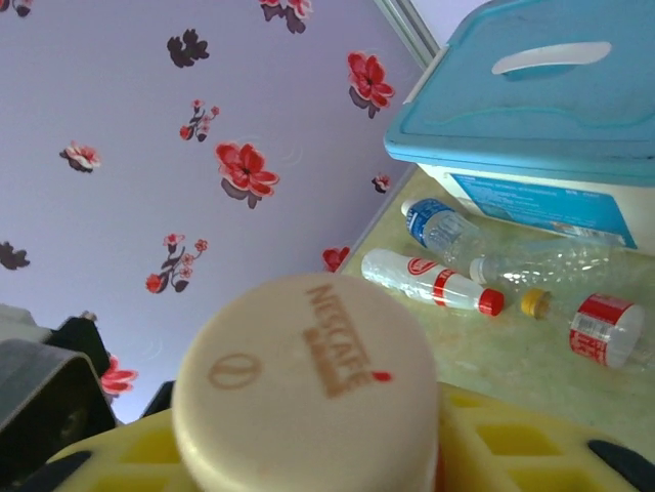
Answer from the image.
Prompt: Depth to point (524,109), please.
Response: 364 mm

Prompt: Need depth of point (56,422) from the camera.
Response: 109 mm

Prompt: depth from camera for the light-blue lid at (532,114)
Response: 353 mm

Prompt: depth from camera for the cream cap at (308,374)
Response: 61 mm

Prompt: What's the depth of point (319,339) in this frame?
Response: 67 mm

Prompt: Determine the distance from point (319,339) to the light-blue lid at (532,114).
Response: 365 mm

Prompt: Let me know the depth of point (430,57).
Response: 731 mm

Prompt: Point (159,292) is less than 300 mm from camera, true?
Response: no

